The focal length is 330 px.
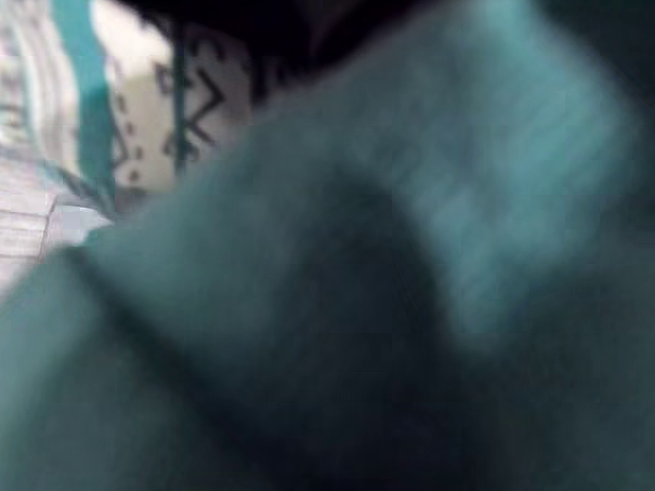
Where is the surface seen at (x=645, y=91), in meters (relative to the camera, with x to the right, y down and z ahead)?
(0.050, -0.024, 0.051)

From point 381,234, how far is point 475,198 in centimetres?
1.6

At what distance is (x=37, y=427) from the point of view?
2.12 inches

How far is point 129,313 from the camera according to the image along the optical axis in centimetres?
6.1

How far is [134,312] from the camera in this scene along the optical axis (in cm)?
6.1

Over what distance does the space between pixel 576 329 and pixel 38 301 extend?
9.5 cm

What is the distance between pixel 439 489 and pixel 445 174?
4.6 cm

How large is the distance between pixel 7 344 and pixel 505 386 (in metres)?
0.087

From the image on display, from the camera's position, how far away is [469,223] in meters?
0.053

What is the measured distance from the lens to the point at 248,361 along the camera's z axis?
4.8cm

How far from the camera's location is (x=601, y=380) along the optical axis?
0.140ft

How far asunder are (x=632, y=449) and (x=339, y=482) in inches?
1.42

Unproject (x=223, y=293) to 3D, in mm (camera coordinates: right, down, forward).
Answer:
(-20, 9, 61)

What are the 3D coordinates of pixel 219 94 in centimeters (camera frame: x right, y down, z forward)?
(-2.4, -3.4, 7.4)

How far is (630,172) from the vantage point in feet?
0.164

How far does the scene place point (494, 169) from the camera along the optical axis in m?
0.053

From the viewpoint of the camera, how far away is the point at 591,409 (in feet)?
0.135
